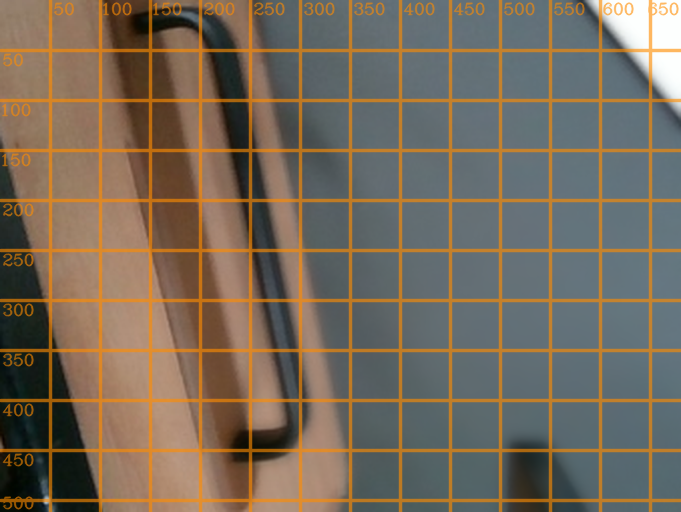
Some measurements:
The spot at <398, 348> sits 42.1 cm from the camera.
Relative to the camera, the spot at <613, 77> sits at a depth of 35.3 cm.
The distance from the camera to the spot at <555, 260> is 38.7 cm.
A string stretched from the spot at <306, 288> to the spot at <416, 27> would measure 14.6 cm.
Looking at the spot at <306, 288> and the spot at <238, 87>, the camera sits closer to the spot at <238, 87>.
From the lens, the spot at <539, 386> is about 41.0 cm away.
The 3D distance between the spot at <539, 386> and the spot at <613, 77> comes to 16.1 cm.
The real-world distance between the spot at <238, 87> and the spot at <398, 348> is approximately 20.2 cm.
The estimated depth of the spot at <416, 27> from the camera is 36.5 cm.
